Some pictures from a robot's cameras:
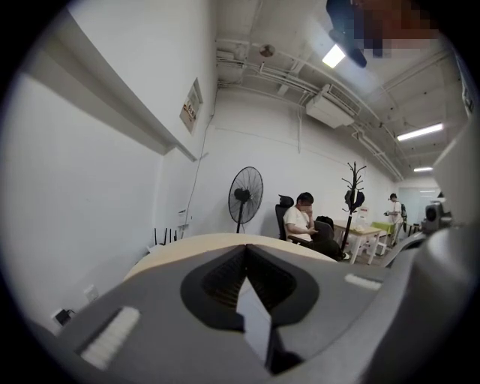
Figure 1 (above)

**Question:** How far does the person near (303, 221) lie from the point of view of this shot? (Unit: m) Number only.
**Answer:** 1.35

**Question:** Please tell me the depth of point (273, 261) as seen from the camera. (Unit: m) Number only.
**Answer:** 0.07

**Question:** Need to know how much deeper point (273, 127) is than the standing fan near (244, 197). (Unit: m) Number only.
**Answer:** 0.46

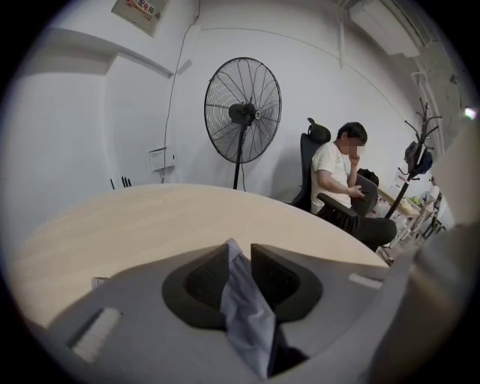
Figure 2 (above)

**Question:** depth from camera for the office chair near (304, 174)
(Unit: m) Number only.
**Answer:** 0.76

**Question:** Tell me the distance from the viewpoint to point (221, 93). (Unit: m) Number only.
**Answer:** 0.52

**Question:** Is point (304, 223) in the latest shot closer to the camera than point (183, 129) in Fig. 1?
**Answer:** yes

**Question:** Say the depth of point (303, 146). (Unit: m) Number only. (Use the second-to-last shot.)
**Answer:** 2.01

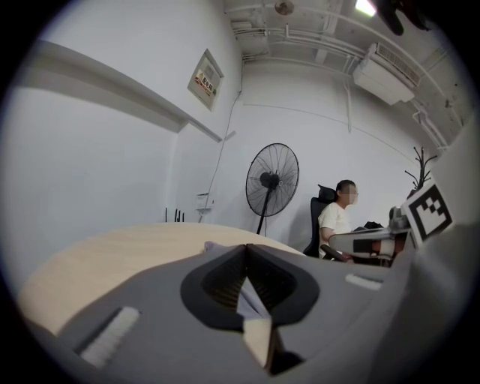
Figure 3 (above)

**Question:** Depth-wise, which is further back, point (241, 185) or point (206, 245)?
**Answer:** point (241, 185)

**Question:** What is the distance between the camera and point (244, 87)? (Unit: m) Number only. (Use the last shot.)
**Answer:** 1.43

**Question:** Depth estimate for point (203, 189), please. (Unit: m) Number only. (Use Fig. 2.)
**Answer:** 0.30

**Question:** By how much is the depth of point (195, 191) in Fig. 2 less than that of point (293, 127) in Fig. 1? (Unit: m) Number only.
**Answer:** 1.70

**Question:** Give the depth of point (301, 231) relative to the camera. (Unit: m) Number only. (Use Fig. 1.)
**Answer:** 1.20

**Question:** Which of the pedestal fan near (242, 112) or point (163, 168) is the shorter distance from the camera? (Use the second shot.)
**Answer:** pedestal fan near (242, 112)

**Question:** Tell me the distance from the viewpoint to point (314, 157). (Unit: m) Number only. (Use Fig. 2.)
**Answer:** 0.71

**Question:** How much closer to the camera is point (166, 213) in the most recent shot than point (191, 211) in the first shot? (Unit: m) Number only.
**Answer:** 0.57

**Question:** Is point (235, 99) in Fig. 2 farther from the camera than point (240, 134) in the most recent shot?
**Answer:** no

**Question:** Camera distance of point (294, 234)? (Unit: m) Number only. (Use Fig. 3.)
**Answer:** 1.46

